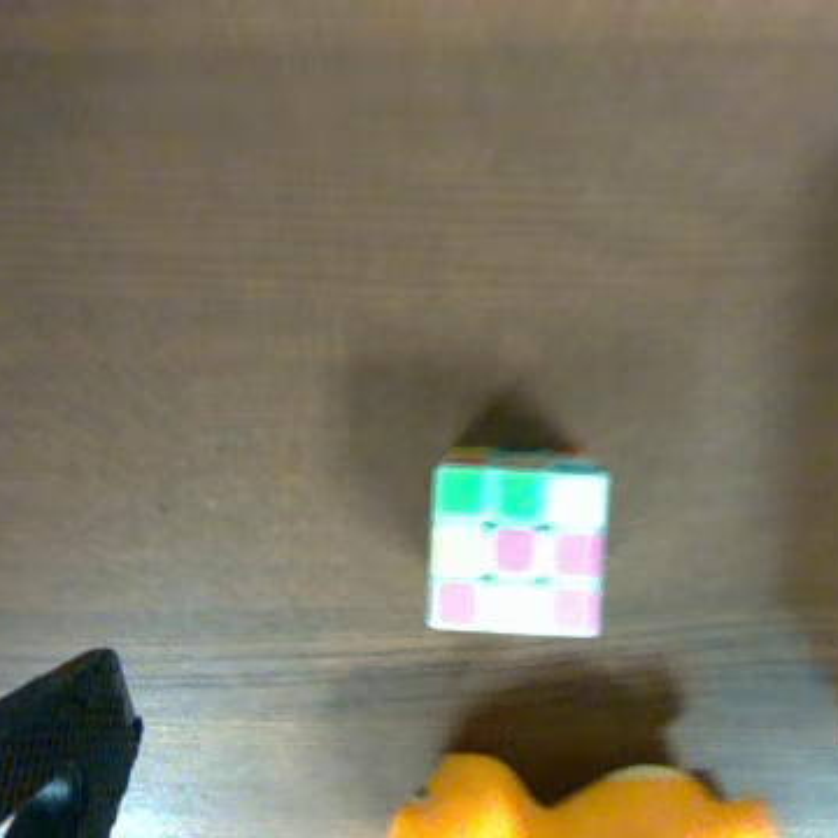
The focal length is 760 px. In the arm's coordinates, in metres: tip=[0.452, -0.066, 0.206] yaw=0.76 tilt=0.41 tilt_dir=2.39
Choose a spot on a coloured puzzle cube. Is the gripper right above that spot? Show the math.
Coloured puzzle cube: pixel (515, 499)
Going straight down, the gripper lands at: (510, 501)
Offset right in the picture ≈ 0.002 m
Offset up in the picture ≈ 0.001 m
Picture right, in the arm's axes = (cos(yaw), sin(yaw)) = (cos(0.76), sin(0.76)) = (0.725, 0.689)
Picture up, in the arm's axes = (-sin(yaw), cos(yaw)) = (-0.689, 0.725)
Move = offset right × picture right + offset up × picture up = 0.002 × (0.725, 0.689) + 0.001 × (-0.689, 0.725) = (0.001, 0.002) m
Target = tip + move = (0.452, -0.066) + (0.001, 0.002) = (0.453, -0.064) m
Distance to move = √(0.001² + 0.002²) = 0.002 m
Lined up (within 0.02 m)? 0.002 < 0.02, so yes
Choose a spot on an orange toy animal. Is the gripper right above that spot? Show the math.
Orange toy animal: pixel (645, 801)
Going straight down, the gripper lands at: (510, 501)
Offset right in the picture ≈ 0.050 m
Offset up in the picture ≈ -0.112 m
Picture right, in the arm's axes = (cos(yaw), sin(yaw)) = (cos(0.76), sin(0.76)) = (0.725, 0.689)
Picture up, in the arm's axes = (-sin(yaw), cos(yaw)) = (-0.689, 0.725)
Move = offset right × picture right + offset up × picture up = 0.050 × (0.725, 0.689) + (-0.112) × (-0.689, 0.725) = (0.113, -0.047) m
Target = tip + move = (0.452, -0.066) + (0.113, -0.047) = (0.565, -0.113) m
Distance to move = √(0.113² + (-0.047)²) = 0.122 m
Lined up (within 0.02 m)? 0.122 ≥ 0.02, so no
